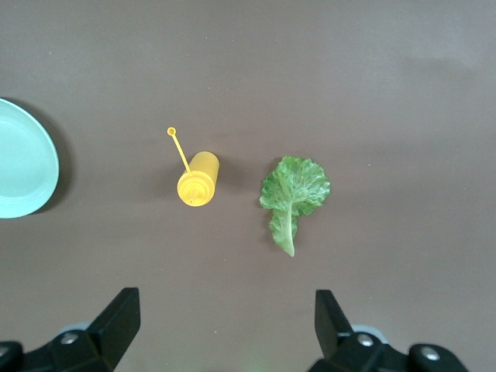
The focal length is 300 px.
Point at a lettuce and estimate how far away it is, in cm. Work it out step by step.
Location: (297, 187)
Edges: (271, 230), (312, 160)
Size in pixels = √((312 − 271)² + (230 − 160)²) = 81 px
Actual size ≈ 14.1 cm
Distance from the camera = focal length × actual size / size in pixels = 300 × 14.1 / 81 = 52.2 cm
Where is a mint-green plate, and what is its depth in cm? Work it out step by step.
Location: (28, 153)
Edges: (29, 114), (29, 213)
Size in pixels = 213 − 114 = 99 px
Actual size ≈ 16.4 cm
Distance from the camera = focal length × actual size / size in pixels = 300 × 16.4 / 99 = 49.7 cm
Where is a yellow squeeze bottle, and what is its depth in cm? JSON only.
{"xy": [197, 182], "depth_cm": 36.6}
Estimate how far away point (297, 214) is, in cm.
53.6
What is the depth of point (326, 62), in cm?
47.5
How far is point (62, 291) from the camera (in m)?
0.571
